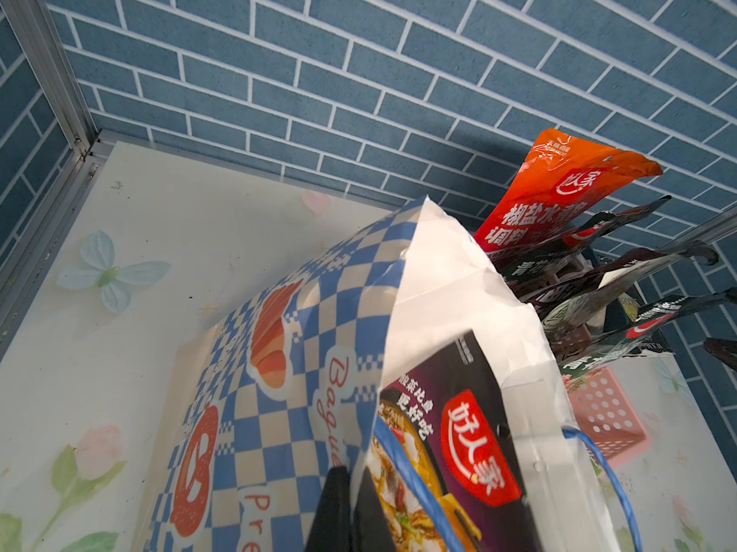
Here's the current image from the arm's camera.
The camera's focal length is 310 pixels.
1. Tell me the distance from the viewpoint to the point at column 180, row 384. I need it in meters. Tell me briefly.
0.339 m from the camera.
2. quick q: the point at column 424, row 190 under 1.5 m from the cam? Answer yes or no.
yes
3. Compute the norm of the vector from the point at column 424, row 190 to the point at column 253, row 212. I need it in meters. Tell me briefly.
~0.321 m
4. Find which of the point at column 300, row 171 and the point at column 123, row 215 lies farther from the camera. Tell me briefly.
Farther: the point at column 300, row 171
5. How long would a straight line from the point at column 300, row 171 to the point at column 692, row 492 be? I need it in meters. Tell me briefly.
Roughly 0.855 m in a straight line.
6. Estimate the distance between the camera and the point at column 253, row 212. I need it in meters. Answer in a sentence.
It's about 0.493 m away.
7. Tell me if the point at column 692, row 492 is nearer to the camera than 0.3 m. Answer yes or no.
no
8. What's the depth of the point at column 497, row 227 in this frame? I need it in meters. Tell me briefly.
Looks like 0.414 m.
